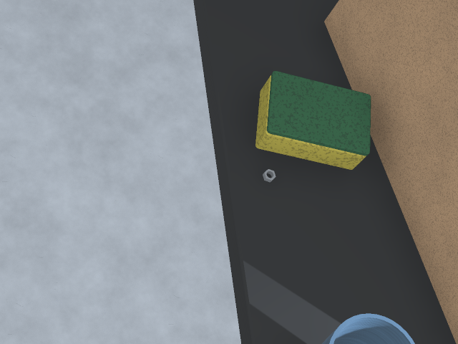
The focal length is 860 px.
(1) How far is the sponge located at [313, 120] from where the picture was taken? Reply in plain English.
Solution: Its depth is about 29.9 inches.
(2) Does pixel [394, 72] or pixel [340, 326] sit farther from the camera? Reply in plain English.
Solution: Pixel [394, 72] is farther.
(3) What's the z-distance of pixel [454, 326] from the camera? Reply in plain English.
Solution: I'd estimate 29.6 inches.
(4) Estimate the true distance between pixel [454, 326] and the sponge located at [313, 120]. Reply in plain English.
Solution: Around 8.6 inches, point to point.
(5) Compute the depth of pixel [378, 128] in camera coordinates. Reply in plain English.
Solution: Somewhere near 31.6 inches.
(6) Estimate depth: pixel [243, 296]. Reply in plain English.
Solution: Close to 28.3 inches.
